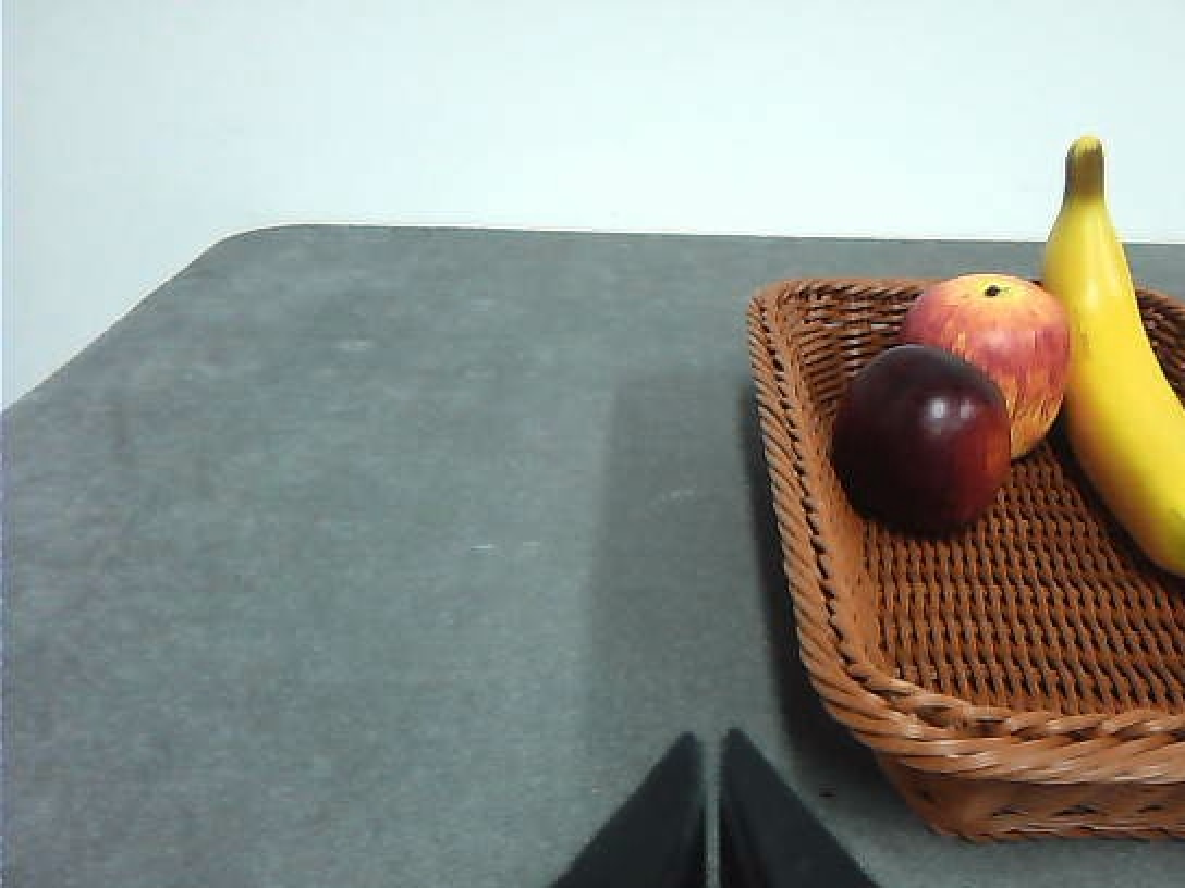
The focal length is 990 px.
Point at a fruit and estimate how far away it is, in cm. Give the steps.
Location: (994, 321)
Edge pixels: (943, 282), (1060, 405)
Apparent span = sqrt((1060 - 943)**2 + (405 - 282)**2) = 170 px
Actual span ~ 6.7 cm
Distance = focal length * actual span / apparent span = 990 * 6.7 / 170 = 39.0 cm
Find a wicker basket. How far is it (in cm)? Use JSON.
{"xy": [1037, 684], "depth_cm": 29.7}
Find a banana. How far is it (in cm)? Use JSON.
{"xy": [1173, 490], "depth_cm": 32.8}
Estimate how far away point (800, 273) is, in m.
0.639
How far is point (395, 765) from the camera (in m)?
0.272
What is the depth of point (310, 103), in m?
0.629
